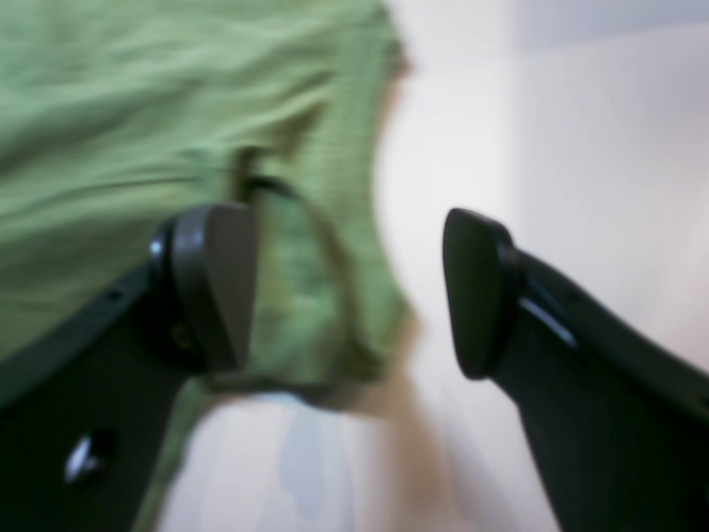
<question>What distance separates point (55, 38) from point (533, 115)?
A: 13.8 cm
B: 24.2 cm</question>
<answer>B</answer>
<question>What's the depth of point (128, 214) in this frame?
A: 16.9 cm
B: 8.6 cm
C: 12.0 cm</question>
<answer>A</answer>
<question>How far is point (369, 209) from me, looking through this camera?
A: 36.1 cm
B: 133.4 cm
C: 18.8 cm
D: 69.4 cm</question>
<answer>C</answer>
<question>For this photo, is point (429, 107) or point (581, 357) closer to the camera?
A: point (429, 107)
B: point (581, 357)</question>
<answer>B</answer>
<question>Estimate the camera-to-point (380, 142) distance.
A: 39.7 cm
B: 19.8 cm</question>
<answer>B</answer>
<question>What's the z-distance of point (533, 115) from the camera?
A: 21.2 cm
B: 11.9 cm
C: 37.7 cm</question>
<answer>A</answer>
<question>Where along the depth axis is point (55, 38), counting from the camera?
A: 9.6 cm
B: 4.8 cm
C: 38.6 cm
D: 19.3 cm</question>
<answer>D</answer>
